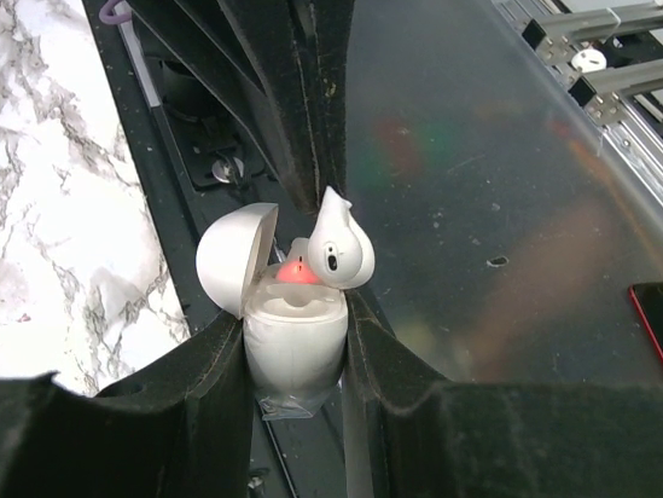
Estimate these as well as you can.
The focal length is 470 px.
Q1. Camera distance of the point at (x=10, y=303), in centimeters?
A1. About 34.5 cm

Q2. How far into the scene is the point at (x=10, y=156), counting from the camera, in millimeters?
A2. About 401 mm

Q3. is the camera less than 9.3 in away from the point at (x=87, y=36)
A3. Nope

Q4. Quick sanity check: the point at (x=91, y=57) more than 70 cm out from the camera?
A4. Nope

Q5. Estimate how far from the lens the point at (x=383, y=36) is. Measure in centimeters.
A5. About 58.6 cm

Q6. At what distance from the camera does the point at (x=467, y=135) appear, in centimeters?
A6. About 53.8 cm

